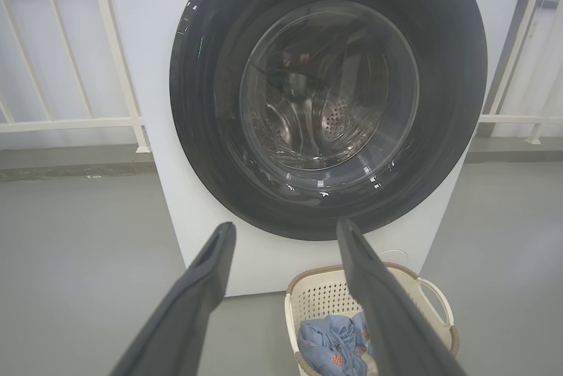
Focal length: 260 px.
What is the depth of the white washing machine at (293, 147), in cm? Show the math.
True size ≈ 51.7 cm
Opposite edges: (151, 147), (466, 147)
Apparent size = 466 - 151 = 315 px
Distance = focal length · true size / apparent size = 260 · 51.7 / 315 = 42.7 cm
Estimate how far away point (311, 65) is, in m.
0.427
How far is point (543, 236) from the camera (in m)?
0.834
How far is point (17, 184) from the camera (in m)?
1.074
